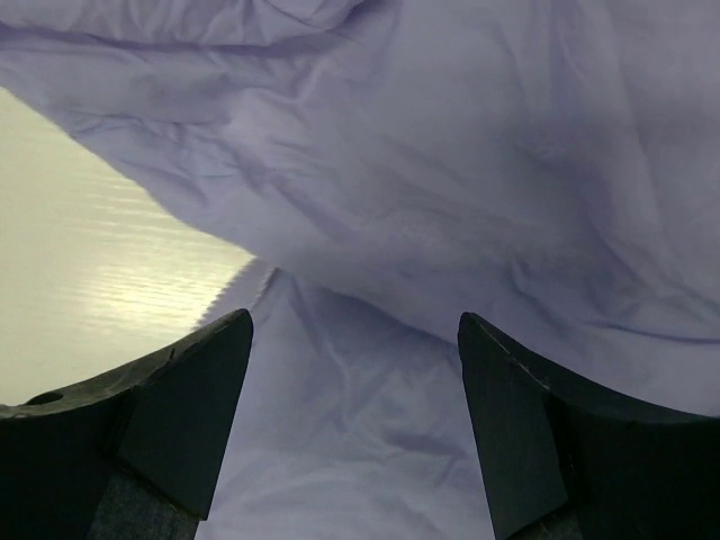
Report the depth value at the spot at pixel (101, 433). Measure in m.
0.069

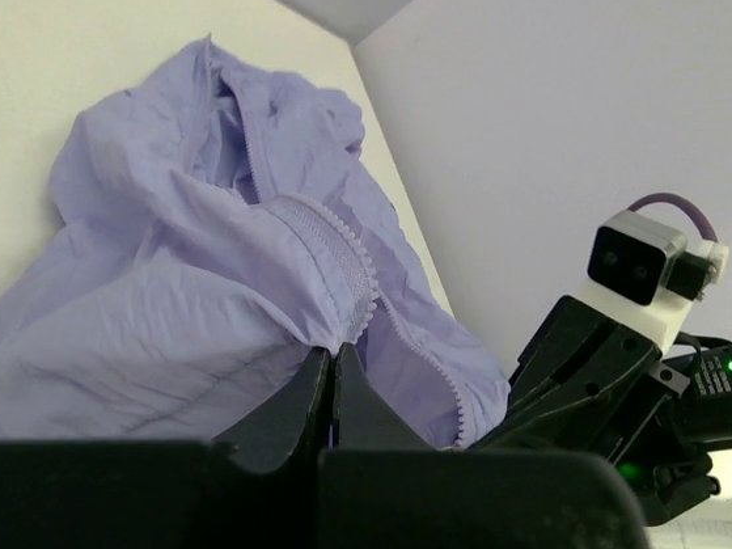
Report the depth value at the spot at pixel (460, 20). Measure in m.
0.815

